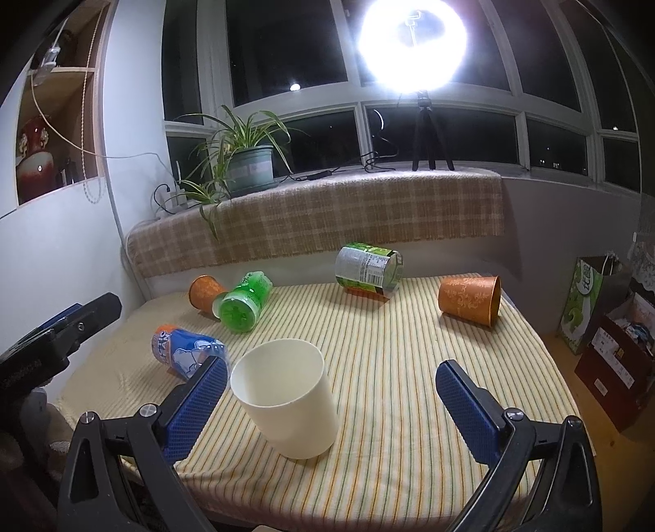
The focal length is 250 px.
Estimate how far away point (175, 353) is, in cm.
26.7
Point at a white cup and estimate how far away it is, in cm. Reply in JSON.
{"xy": [278, 381], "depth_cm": 21.0}
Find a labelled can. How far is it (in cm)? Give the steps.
Position in the image: (369, 268)
Edge pixels: (363, 291), (374, 246)
Size in the image = sqrt((374 - 363)^2 + (291 - 246)^2) = 46 px
Physical size: about 7.6 cm
Depth = focal length * physical size / size in the image = 250 * 7.6 / 46 = 41.3 cm
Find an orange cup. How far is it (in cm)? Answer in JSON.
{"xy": [469, 298], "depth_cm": 29.6}
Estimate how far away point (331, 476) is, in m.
0.169
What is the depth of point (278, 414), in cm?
15.0
